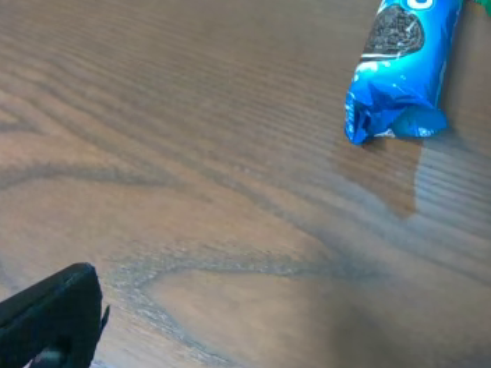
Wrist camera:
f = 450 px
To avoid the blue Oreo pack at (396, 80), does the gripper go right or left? left
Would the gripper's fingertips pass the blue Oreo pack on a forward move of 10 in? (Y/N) Y
